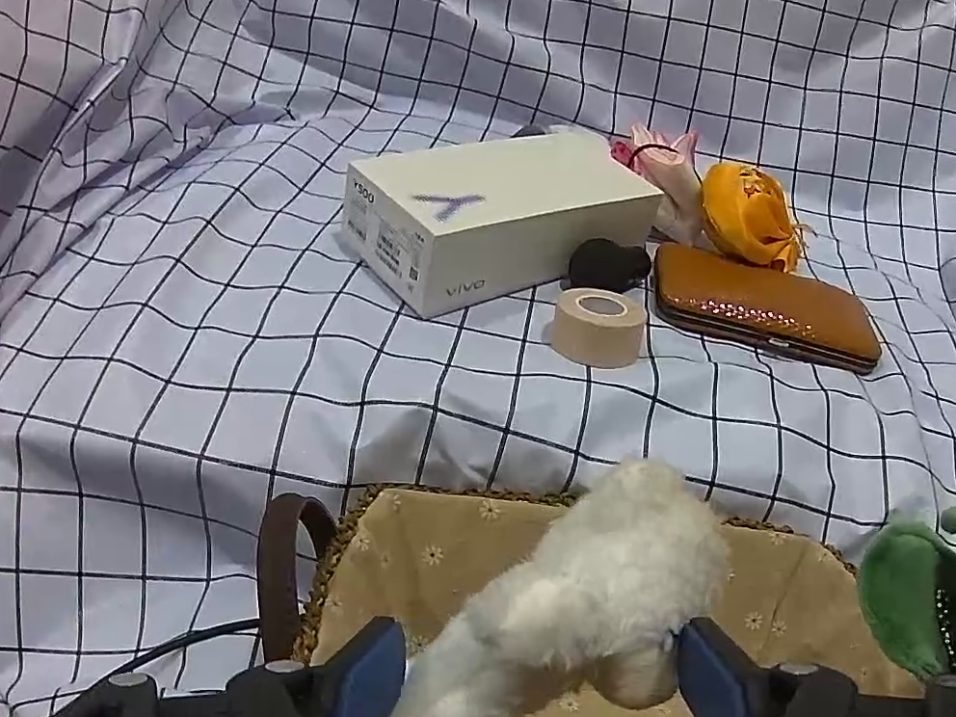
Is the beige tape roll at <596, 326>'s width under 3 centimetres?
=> Nope
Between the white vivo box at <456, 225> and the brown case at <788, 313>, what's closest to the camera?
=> The white vivo box
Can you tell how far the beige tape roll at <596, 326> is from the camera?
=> Approx. 35.7 centimetres
